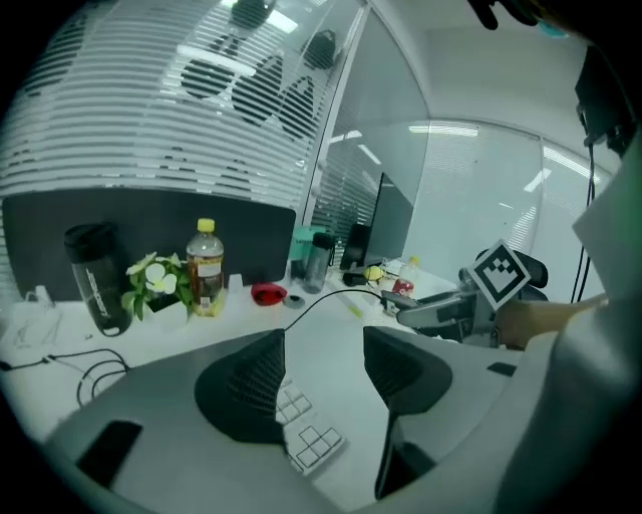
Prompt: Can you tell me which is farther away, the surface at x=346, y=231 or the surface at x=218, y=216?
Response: the surface at x=346, y=231

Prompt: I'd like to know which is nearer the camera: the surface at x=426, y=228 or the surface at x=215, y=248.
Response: the surface at x=215, y=248

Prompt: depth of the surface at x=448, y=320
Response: 15.6 cm

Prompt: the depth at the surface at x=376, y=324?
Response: 40.1 cm

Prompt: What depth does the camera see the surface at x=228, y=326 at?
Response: 27.0 cm

